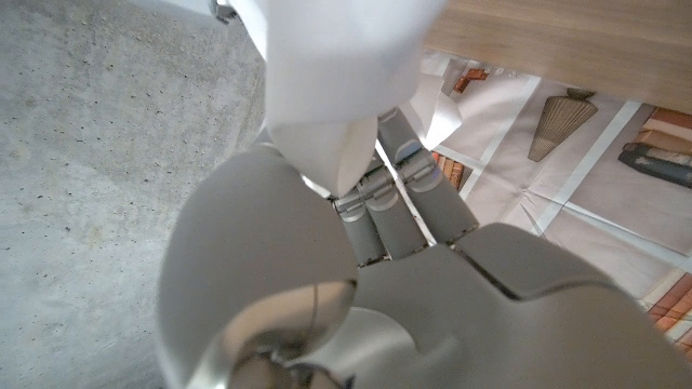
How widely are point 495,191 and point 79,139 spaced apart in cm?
92.6

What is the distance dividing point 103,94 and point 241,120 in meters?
0.326

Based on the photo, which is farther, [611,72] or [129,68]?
[129,68]

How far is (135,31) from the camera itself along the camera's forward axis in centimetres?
52.3

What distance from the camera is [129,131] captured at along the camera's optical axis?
596mm

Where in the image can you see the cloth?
(336, 75)

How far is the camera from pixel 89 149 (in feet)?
1.834

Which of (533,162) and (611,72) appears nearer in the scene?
(611,72)

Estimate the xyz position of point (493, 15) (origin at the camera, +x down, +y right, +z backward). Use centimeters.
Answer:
(-26.3, 23.6, -37.2)

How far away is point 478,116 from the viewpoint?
539 millimetres

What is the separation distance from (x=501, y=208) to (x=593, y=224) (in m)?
0.139

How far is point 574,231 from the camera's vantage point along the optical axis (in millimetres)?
442

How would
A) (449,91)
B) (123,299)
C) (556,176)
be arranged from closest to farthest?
(556,176), (449,91), (123,299)

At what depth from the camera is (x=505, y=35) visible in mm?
403

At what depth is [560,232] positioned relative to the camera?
0.454 m

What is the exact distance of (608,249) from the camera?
416 millimetres

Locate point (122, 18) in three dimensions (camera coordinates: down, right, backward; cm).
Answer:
(-34.8, -45.4, -50.1)

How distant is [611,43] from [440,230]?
436 mm
